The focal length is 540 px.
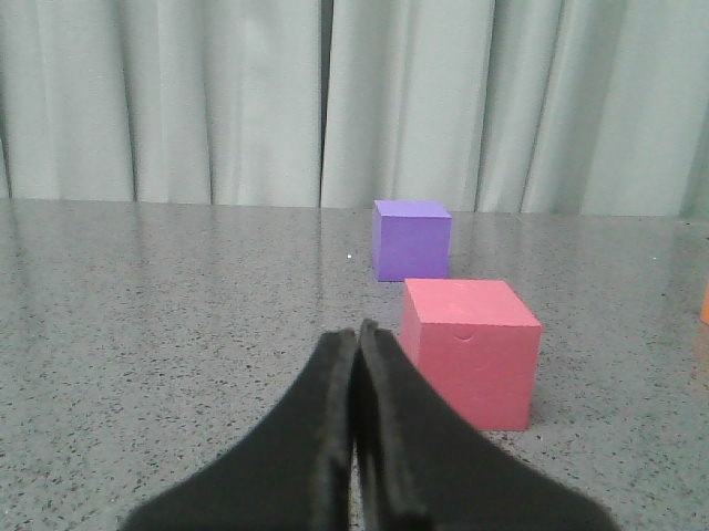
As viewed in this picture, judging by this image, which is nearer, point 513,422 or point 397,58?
point 513,422

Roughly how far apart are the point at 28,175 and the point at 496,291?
643 millimetres

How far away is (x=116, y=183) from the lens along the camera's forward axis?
0.70 meters

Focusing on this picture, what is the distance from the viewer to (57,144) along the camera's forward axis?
0.68 metres

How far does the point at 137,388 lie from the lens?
1.000 ft

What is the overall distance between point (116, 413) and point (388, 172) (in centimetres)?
53.3

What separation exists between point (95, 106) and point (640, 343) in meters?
0.64

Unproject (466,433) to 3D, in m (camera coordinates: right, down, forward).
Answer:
(0.015, 0.027, 0.076)

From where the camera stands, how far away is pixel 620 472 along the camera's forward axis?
25.4 centimetres

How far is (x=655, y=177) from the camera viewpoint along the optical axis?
759 millimetres

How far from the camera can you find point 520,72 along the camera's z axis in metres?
0.69

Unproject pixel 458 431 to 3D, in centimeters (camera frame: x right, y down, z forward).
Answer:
(1.4, 2.7, 7.6)

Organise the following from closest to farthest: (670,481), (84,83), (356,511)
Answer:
(356,511) → (670,481) → (84,83)

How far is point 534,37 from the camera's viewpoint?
67.8cm

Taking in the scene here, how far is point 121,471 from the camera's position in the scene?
0.793 ft

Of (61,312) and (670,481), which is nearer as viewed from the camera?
(670,481)

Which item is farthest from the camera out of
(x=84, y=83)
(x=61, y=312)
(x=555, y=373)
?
(x=84, y=83)

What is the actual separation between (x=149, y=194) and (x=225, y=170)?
0.344 ft

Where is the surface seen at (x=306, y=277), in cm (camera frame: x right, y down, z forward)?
(-4.4, 3.2, 48.1)

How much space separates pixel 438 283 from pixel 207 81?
495 mm

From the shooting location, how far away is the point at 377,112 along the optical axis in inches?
28.39

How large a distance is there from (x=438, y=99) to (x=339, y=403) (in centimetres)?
65.8

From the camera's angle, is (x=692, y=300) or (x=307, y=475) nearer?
(x=307, y=475)
